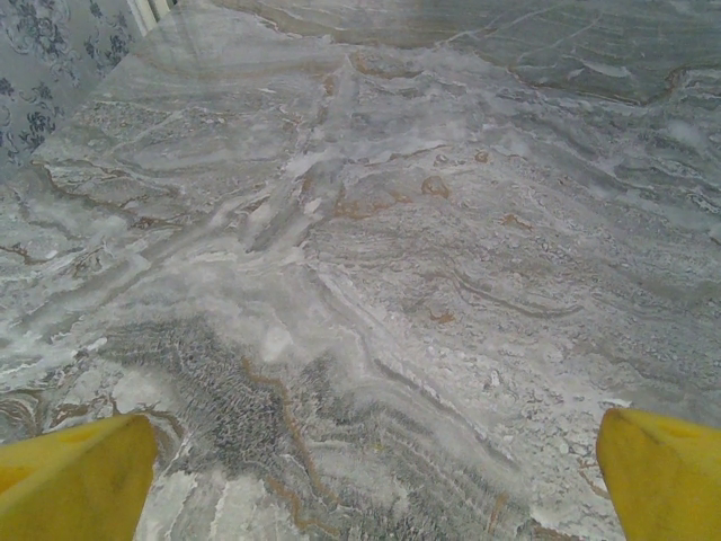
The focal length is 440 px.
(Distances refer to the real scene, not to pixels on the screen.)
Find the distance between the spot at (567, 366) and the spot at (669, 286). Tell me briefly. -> About 6.0 cm apart.
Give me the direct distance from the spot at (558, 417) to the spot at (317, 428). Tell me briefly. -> Close to 8.2 cm.
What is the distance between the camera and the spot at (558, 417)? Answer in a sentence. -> It's roughly 14.9 cm from the lens.
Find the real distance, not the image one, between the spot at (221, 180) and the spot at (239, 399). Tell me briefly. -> Somewhere around 12.4 cm.
